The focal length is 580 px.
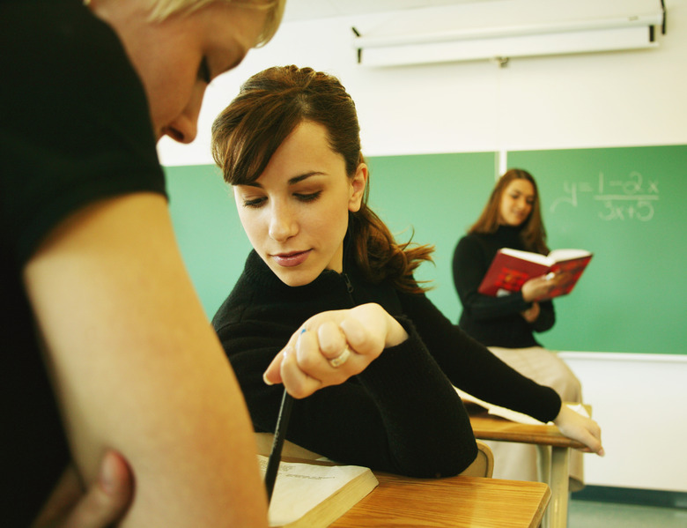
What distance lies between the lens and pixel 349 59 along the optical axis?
385 centimetres

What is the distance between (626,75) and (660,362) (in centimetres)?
169

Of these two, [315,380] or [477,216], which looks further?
[477,216]

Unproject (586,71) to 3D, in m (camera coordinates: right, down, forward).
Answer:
(1.46, -1.15, 3.49)

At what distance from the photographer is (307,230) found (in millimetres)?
1054

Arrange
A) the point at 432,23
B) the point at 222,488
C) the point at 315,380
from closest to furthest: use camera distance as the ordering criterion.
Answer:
the point at 222,488 < the point at 315,380 < the point at 432,23

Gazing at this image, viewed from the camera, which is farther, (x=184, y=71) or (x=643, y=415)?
(x=643, y=415)

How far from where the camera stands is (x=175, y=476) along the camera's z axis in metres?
0.32

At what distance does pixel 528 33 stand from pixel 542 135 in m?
0.60

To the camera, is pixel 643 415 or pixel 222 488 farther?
pixel 643 415

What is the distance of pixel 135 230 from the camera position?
323mm

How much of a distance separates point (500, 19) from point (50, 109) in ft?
12.4

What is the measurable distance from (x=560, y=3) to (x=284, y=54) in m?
1.79

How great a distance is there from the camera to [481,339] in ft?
9.44

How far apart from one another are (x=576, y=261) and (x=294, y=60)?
2368 millimetres

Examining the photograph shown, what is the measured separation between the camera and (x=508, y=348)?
2.86 metres

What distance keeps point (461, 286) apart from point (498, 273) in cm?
22

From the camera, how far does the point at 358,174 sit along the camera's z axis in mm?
1253

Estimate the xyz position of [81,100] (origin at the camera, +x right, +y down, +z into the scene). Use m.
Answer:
(-0.14, -0.09, 0.31)

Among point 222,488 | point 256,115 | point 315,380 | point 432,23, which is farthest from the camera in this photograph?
point 432,23

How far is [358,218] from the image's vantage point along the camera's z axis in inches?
54.2

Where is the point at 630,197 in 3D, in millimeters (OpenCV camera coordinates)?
(1668, -390, 3383)

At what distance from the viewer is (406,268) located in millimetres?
1375
